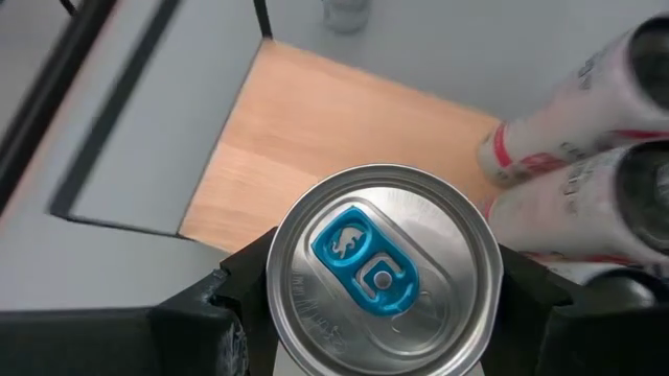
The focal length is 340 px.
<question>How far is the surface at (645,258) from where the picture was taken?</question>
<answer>14.1 cm</answer>
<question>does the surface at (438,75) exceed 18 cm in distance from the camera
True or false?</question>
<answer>True</answer>
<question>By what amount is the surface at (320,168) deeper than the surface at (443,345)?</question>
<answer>22.3 cm</answer>
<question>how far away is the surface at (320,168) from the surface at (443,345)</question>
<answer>23.2 cm</answer>
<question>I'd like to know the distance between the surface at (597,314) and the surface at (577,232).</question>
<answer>13.7 cm</answer>
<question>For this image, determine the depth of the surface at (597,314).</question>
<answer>5.7 cm</answer>
